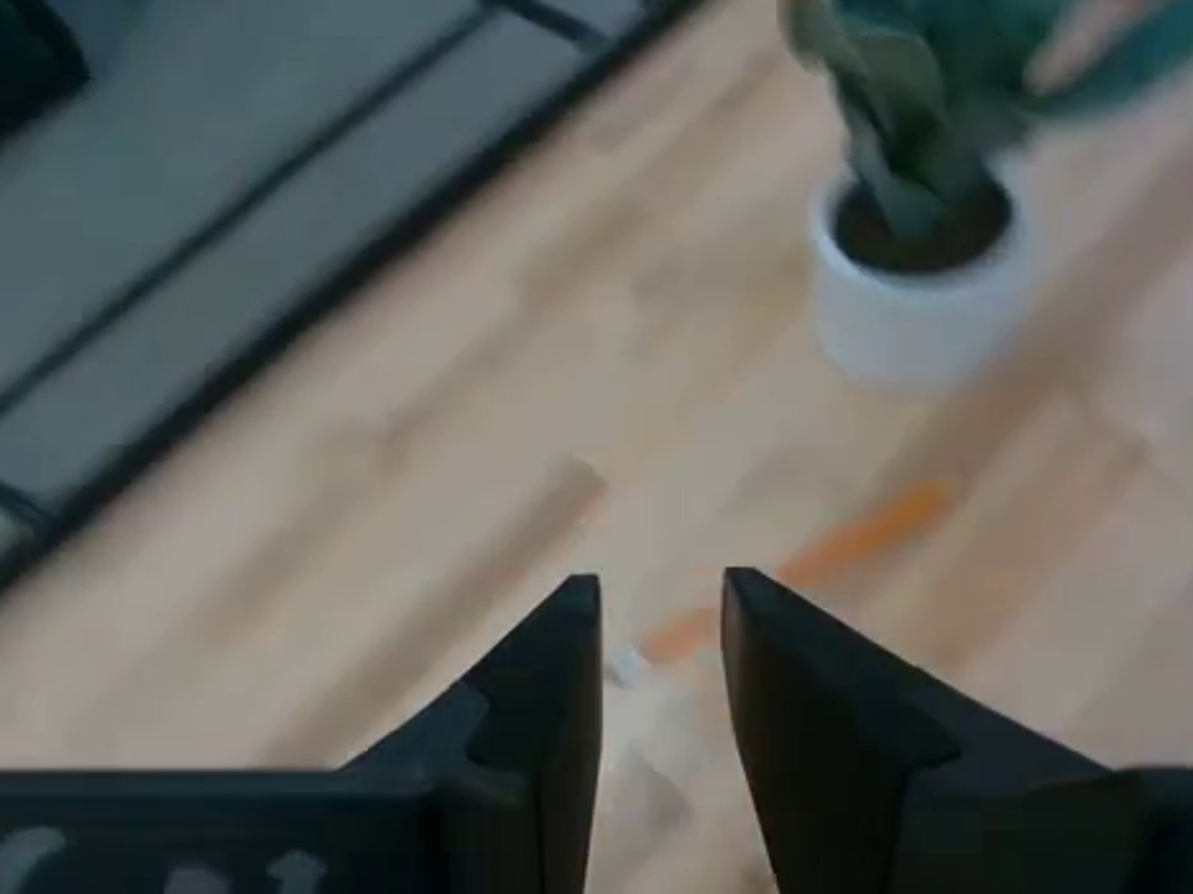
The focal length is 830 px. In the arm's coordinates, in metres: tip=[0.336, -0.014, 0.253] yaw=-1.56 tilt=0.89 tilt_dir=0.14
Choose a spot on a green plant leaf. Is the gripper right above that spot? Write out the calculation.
Green plant leaf: at (1143, 57)
Where the gripper would land: (714, 836)
Offset right in the picture ≈ 0.163 m
Offset up in the picture ≈ 0.213 m
Picture right, in the arm's axes = (cos(yaw), sin(yaw)) = (cos(-1.56), sin(-1.56)) = (0.011, -1.000)
Picture up, in the arm's axes = (-sin(yaw), cos(yaw)) = (1.000, 0.011)
Move = offset right × picture right + offset up × picture up = 0.163 × (0.011, -1.000) + 0.213 × (1.000, 0.011) = (0.215, -0.161) m
Goal = tip + move = (0.336, -0.014) + (0.215, -0.161) = (0.551, -0.175) m
Distance to move = √(0.215² + (-0.161)²) = 0.269 m
Lined up (within 0.02 m)? 0.269 ≥ 0.02, so no
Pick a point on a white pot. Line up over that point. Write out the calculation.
White pot: at (910, 328)
Where the gripper would land: (714, 836)
Offset right in the picture ≈ 0.107 m
Offset up in the picture ≈ 0.206 m
Picture right, in the arm's axes = (cos(yaw), sin(yaw)) = (cos(-1.56), sin(-1.56)) = (0.011, -1.000)
Picture up, in the arm's axes = (-sin(yaw), cos(yaw)) = (1.000, 0.011)
Move = offset right × picture right + offset up × picture up = 0.107 × (0.011, -1.000) + 0.206 × (1.000, 0.011) = (0.207, -0.105) m
Goal = tip + move = (0.336, -0.014) + (0.207, -0.105) = (0.543, -0.119) m
Distance to move = √(0.207² + (-0.105)²) = 0.232 m
Lined up to begin with (within 0.02 m)? 0.232 ≥ 0.02, so no
